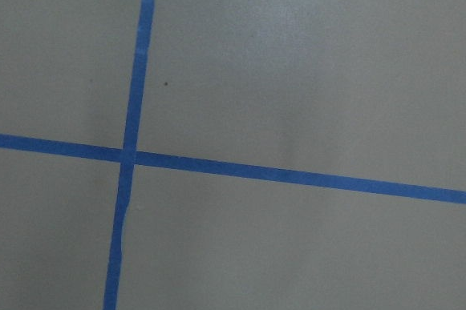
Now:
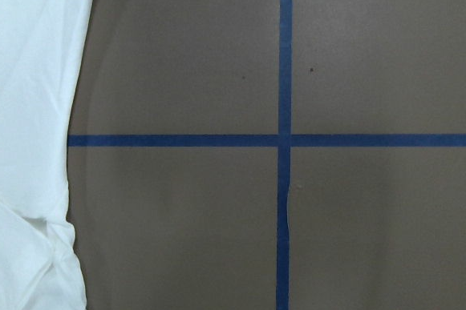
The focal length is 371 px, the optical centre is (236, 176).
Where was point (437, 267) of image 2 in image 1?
[267, 302]
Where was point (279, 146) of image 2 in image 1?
[122, 162]
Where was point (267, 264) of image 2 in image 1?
[95, 286]
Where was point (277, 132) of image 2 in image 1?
[121, 146]
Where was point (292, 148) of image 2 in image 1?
[135, 166]
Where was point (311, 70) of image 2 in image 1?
[166, 83]
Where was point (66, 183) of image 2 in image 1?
out of view
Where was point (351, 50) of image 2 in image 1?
[211, 69]
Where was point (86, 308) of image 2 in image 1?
out of view
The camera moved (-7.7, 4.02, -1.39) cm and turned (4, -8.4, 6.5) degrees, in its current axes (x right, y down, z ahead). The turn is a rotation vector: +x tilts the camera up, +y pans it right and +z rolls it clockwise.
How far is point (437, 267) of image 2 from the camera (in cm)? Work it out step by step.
Same point in image 1: (267, 302)
Lens distortion: small
With the camera's turn undone = (267, 302) rotated by (-4, 8.4, -6.5) degrees = (341, 328)
Disparity in x = 341 - 437 = -96 px
Pixels from centre = 341 - 236 = 105 px
Depth = (focal length · move right - pixels from centre · move ahead) / disparity = (371 · (-7.7) - 105 · (-1.39)) / (-96) = (-2856.7 - (-145.95)) / (-96) = -2710.75 / (-96) = 28.2 cm
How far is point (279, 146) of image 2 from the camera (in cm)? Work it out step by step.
Same point in image 1: (122, 162)
Lens distortion: small
With the camera's turn undone = (122, 162) rotated by (-4, 8.4, -6.5) degrees = (180, 197)
Disparity in x = 180 - 279 = -99 px
Pixels from centre = 180 - 236 = -56 px
Depth = (focal length · move right - pixels from centre · move ahead) / disparity = (371 · (-7.7) - (-56) · (-1.39)) / (-99) = (-2856.7 - 77.84) / (-99) = -2934.54 / (-99) = 29.6 cm
